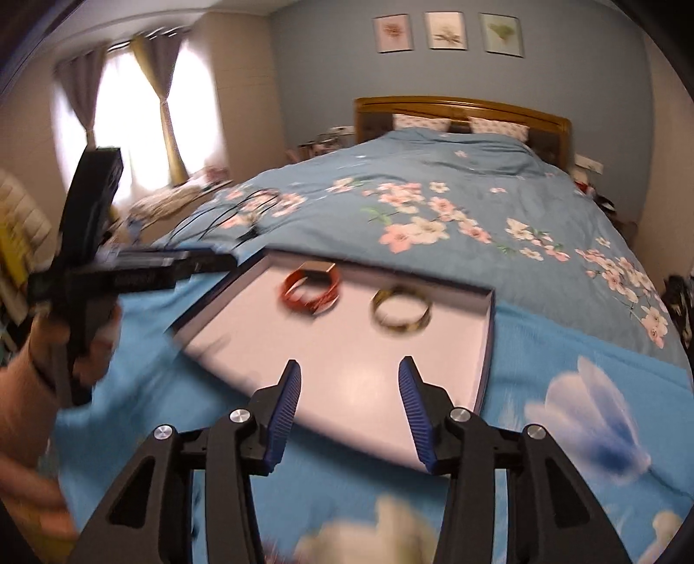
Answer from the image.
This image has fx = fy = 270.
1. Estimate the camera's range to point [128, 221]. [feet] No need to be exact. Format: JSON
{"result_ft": 5}
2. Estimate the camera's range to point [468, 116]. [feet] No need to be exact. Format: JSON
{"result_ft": 5}
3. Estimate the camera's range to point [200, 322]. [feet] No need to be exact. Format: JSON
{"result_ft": 1}
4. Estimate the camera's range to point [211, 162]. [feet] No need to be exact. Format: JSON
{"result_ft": 7}
